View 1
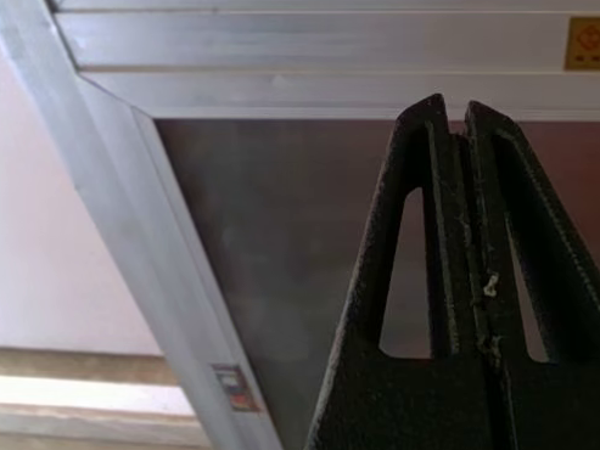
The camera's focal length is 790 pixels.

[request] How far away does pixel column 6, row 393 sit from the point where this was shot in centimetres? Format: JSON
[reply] {"estimate_cm": 128.0}
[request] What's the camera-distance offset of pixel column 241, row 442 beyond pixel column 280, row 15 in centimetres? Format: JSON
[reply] {"estimate_cm": 43.1}
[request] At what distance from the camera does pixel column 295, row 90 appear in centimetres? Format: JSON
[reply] {"estimate_cm": 42.1}
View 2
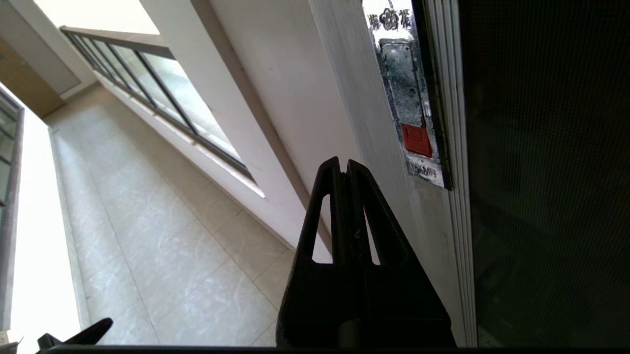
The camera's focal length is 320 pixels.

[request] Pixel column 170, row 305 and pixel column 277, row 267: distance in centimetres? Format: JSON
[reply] {"estimate_cm": 77.6}
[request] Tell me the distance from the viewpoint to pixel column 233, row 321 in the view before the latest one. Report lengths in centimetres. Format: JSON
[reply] {"estimate_cm": 63.8}
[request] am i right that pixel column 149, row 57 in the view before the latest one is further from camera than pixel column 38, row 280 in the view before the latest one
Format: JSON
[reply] {"estimate": false}
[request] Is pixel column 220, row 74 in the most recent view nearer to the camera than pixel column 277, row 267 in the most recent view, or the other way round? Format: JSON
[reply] {"estimate": "pixel column 220, row 74 in the most recent view"}
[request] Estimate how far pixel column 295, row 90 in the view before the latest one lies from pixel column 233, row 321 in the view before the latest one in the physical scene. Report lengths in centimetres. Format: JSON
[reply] {"estimate_cm": 26.6}
